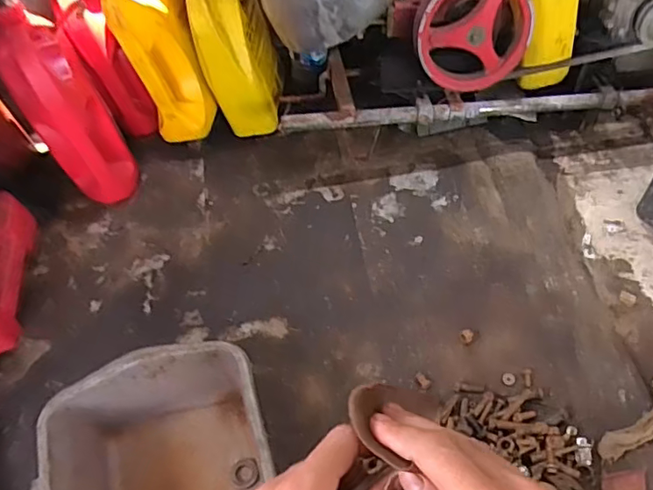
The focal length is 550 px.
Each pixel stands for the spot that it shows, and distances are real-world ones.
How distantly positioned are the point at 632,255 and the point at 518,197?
0.22m

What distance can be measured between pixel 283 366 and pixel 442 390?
0.807 feet

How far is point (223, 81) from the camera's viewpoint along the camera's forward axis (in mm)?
1054

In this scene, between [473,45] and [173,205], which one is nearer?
[473,45]

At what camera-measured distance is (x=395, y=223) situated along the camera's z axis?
3.254 ft

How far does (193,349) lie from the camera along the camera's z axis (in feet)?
2.46

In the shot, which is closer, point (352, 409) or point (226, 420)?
point (352, 409)

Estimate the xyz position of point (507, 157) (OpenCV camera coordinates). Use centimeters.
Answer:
(34.4, -16.2, 103.3)

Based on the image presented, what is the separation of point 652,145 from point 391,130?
505mm

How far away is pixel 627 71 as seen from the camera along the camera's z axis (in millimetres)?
998

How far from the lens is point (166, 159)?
1.15m

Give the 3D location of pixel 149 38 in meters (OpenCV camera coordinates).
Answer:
(-0.272, -0.321, 0.989)

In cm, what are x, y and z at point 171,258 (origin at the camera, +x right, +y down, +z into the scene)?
(-25.9, 2.9, 100.7)

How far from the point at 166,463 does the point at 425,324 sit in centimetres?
43.0

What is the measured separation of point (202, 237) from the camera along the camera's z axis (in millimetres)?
1028

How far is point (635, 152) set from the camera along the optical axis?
1.02 meters

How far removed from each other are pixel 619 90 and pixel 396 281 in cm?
54.4

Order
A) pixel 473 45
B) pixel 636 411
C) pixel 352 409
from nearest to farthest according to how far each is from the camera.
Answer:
pixel 352 409 → pixel 636 411 → pixel 473 45

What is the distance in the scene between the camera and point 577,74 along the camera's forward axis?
101.8 centimetres

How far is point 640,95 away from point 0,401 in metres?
1.18

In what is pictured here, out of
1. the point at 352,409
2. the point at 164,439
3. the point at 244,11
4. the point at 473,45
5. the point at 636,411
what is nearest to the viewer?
the point at 352,409

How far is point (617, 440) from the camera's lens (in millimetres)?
683
